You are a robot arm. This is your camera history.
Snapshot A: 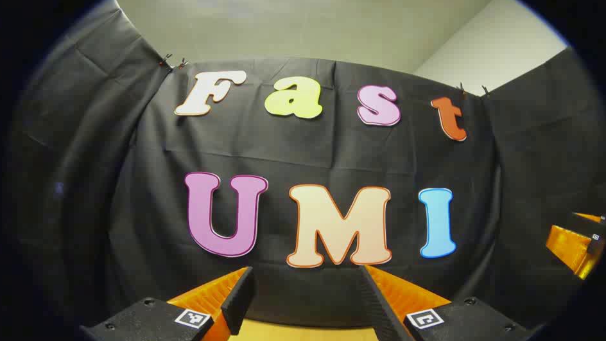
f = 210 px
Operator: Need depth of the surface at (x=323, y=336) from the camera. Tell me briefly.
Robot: It's 47.4 cm away.
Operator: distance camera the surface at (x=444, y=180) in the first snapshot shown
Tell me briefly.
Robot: 65.9 cm, roughly.
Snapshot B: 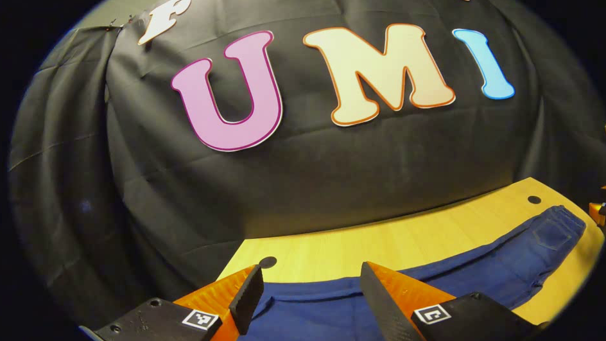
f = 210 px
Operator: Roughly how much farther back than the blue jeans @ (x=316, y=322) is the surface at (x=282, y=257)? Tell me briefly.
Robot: I'd say 29.0 cm.
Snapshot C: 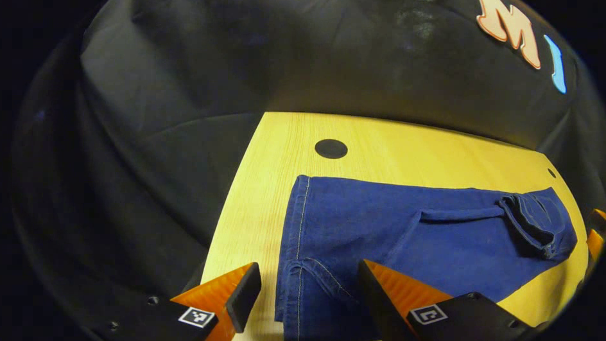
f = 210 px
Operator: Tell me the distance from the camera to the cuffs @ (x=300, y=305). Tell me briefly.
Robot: About 14.1 cm from the camera.
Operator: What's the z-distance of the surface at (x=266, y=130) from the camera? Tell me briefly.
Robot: About 38.0 cm.
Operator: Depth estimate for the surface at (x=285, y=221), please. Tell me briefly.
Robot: Roughly 22.0 cm from the viewpoint.
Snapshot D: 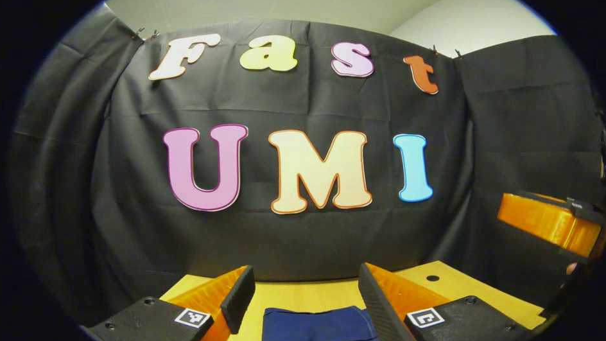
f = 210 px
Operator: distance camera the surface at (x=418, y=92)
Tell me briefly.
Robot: The depth is 73.8 cm.
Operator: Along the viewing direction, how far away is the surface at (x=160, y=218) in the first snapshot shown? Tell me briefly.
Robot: Roughly 64.2 cm.
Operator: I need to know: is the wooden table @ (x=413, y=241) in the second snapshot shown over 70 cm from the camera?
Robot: No.
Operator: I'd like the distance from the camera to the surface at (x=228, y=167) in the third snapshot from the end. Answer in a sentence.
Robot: The surface at (x=228, y=167) in the third snapshot from the end sits about 62.3 cm away.
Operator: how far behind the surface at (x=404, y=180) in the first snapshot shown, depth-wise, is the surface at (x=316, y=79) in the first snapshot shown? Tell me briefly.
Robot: Looks like 14.6 cm.
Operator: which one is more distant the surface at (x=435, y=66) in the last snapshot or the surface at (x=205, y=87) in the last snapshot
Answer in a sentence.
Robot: The surface at (x=435, y=66) in the last snapshot is more distant.
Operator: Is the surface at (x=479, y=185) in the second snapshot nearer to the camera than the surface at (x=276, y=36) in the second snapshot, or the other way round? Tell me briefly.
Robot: Should be the surface at (x=276, y=36) in the second snapshot.
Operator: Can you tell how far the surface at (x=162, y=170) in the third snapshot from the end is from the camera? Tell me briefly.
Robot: It's roughly 65.5 cm from the lens.
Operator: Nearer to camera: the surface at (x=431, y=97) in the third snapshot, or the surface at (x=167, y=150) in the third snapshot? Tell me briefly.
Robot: Should be the surface at (x=431, y=97) in the third snapshot.
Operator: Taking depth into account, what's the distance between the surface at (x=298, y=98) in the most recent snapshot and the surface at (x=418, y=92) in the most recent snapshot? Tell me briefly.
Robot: Somewhere around 53.9 cm.
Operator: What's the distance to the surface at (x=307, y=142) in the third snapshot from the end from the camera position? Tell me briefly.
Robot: It's roughly 56.2 cm from the lens.
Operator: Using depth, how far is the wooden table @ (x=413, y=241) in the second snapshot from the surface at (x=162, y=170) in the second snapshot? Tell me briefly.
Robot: Roughly 91.4 cm in a straight line.
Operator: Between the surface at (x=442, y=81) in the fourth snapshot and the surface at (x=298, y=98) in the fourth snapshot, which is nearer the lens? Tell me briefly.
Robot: The surface at (x=298, y=98) in the fourth snapshot.
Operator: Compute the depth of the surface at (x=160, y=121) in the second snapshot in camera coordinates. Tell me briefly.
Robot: About 57.4 cm from the camera.
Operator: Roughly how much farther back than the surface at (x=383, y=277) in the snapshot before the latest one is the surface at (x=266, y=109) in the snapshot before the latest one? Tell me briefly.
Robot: Around 32.0 cm deeper.
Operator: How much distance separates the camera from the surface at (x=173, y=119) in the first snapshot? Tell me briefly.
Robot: It's about 72.9 cm away.
